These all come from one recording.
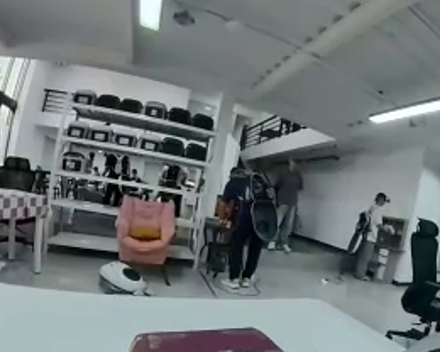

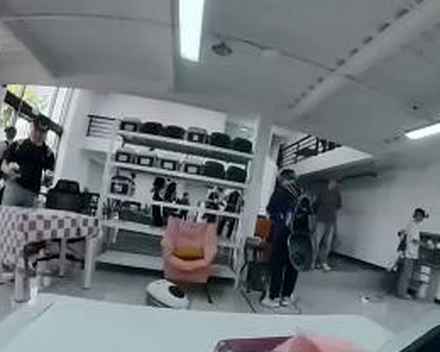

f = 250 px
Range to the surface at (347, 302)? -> 3.23 metres
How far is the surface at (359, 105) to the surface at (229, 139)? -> 2.01 metres
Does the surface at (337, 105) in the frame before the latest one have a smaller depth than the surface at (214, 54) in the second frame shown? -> no
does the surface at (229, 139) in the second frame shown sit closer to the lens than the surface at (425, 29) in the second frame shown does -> no
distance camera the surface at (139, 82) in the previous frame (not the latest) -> 6.67 metres
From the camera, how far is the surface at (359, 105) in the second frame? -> 3.50 metres
